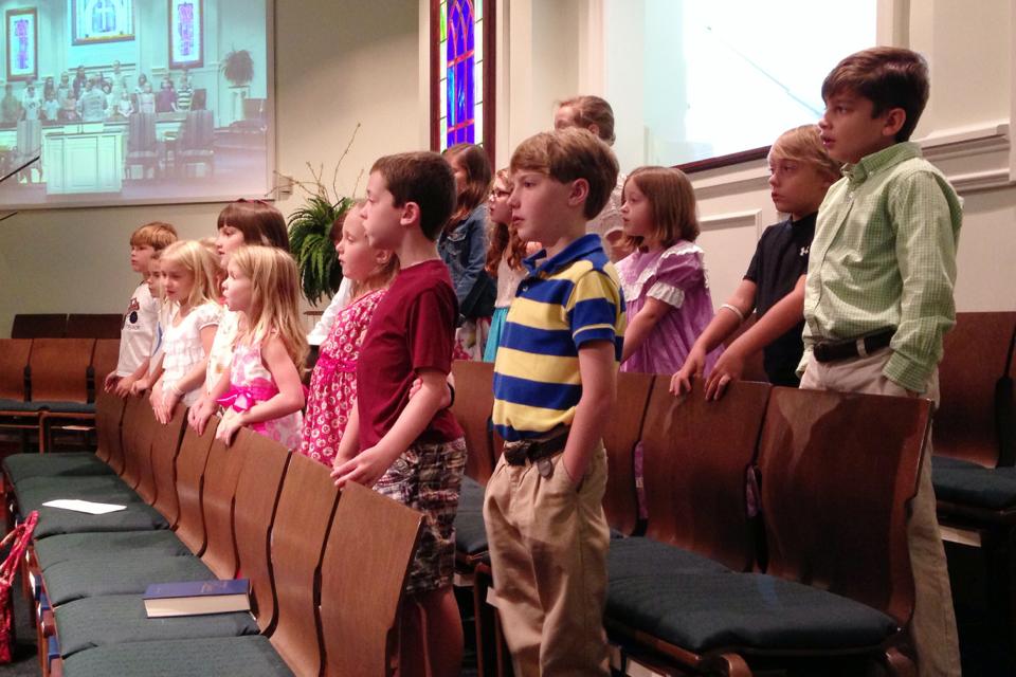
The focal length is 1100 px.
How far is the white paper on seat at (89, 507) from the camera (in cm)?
395.3
